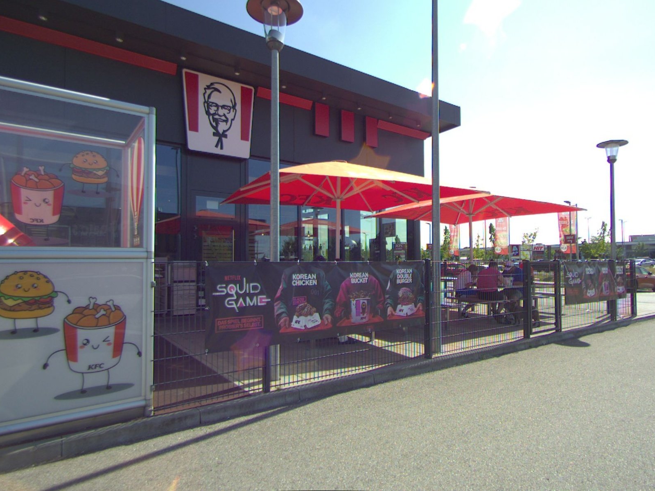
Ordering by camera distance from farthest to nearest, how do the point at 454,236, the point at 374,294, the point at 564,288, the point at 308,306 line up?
the point at 454,236 > the point at 564,288 > the point at 374,294 > the point at 308,306

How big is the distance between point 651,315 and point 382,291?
8.70m

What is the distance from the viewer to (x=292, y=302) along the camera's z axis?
165 inches

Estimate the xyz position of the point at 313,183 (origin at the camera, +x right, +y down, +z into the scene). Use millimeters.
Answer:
(-310, -1319, 8865)

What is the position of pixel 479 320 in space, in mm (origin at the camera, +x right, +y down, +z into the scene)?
(3156, 1489, 8355)

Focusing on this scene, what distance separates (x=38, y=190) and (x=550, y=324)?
7.93m

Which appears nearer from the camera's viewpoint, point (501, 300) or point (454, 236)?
point (501, 300)

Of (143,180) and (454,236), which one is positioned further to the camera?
(454,236)

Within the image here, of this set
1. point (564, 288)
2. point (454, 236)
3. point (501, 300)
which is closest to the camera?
point (564, 288)

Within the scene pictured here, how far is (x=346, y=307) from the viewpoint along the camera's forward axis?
15.0 feet

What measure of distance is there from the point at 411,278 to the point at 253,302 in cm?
225

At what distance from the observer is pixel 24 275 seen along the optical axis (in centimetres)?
297

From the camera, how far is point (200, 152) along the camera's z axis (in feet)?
34.6

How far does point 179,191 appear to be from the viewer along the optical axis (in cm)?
1017

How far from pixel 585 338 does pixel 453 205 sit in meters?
4.66

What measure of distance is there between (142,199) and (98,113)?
751mm

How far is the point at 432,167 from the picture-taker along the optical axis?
5770 millimetres

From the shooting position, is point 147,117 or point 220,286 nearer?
point 147,117

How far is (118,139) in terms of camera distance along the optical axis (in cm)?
437

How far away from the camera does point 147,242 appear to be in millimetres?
3431

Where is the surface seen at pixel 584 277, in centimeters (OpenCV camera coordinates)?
(527, 63, 826)

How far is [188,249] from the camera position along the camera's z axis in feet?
33.7

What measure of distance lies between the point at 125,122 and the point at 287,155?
28.0 feet
